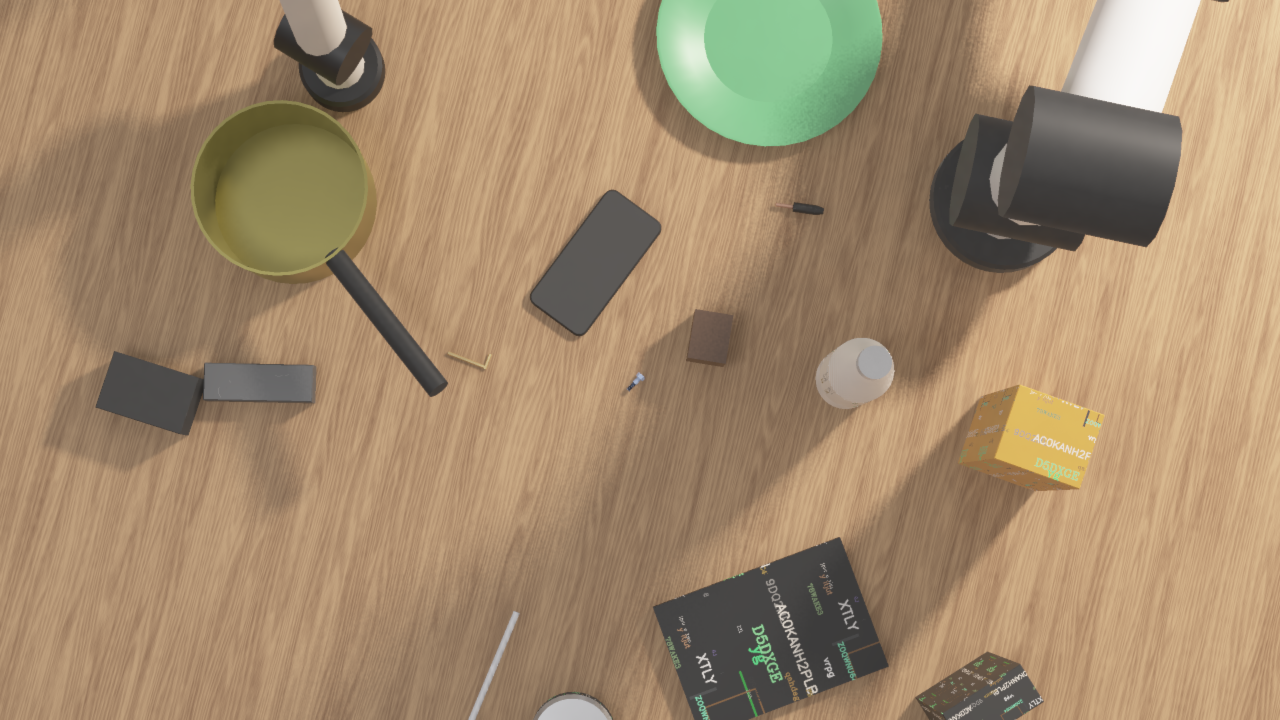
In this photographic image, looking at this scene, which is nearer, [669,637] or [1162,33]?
[1162,33]

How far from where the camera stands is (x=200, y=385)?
198.9 centimetres

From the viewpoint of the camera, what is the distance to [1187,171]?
2.04 m

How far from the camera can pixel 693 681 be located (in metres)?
1.98

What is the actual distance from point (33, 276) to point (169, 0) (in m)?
0.31

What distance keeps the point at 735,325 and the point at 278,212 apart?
47.3 cm

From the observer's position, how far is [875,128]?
2.04 metres

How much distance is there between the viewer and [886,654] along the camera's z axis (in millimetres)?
1999

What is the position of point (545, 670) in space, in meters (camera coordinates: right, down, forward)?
(-0.094, 0.308, 1.994)

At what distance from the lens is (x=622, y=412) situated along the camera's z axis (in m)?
2.01

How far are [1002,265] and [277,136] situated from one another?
2.418 feet

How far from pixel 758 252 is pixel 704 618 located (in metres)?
0.37

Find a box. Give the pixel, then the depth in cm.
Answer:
[982, 692], 183.4 cm

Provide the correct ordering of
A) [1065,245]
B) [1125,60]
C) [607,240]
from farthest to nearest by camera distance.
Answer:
[607,240]
[1065,245]
[1125,60]

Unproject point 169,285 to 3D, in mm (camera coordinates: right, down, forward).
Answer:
(-472, -75, 2018)

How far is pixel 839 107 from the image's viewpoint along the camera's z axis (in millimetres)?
2021

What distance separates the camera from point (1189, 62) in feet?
6.72

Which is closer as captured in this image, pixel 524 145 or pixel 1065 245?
pixel 1065 245
